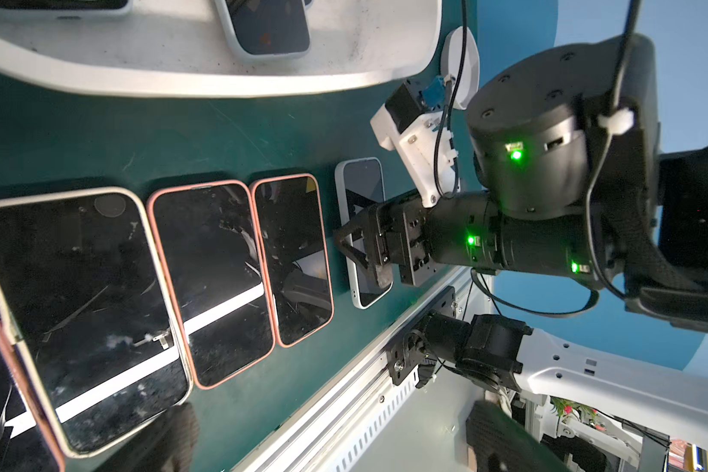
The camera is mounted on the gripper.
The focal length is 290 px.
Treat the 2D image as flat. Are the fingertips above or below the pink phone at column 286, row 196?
below
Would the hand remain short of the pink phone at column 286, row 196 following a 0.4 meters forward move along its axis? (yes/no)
no
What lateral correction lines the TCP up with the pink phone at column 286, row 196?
4.4 centimeters to the left
